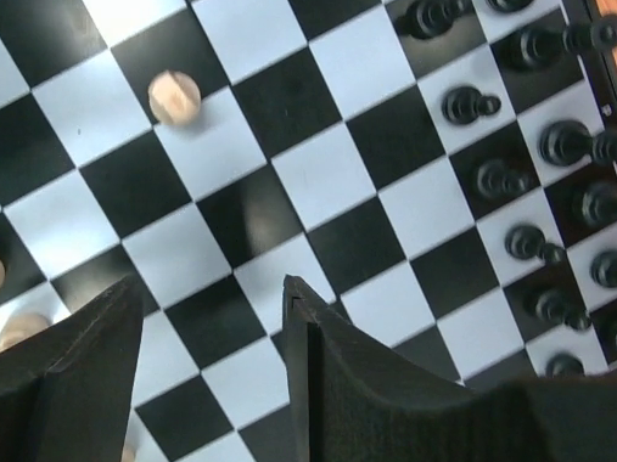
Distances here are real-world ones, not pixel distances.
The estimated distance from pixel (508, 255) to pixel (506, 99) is 64 mm.
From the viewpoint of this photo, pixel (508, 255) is 232 mm away.
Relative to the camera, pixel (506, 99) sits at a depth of 215 mm.
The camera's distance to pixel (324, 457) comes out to 79 mm.
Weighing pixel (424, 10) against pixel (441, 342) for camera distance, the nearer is pixel (424, 10).
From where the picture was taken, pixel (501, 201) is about 225 mm away.
